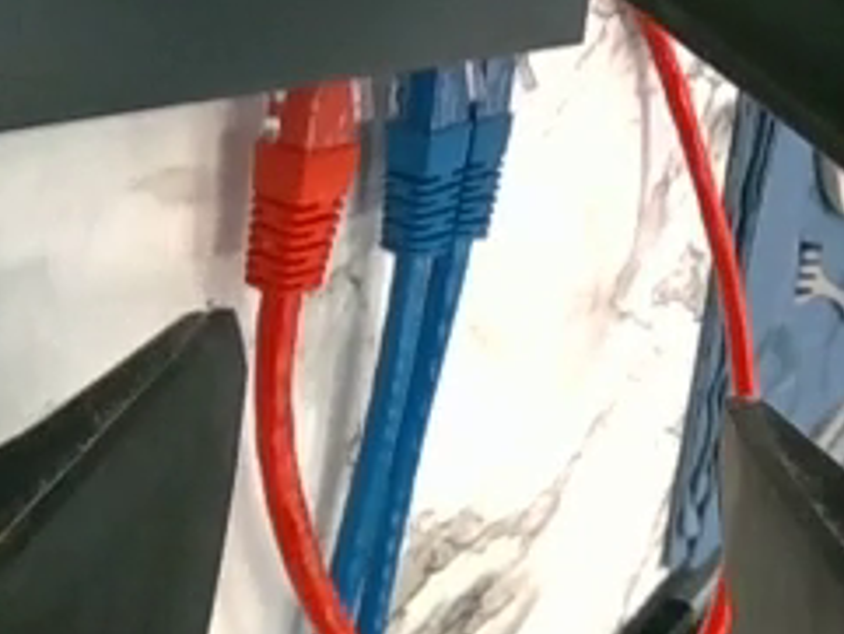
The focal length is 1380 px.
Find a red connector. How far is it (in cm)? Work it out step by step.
Location: (306, 155)
Endpoints: (252, 184), (350, 190)
Span in the image = sqrt((350 - 252)**2 + (190 - 184)**2) = 98 px
True span ~ 1.4 cm
Distance = focal length * true span / span in the image = 1380 * 1.4 / 98 = 19.7 cm
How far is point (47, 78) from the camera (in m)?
0.124
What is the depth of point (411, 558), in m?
0.277
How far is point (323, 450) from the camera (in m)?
0.235
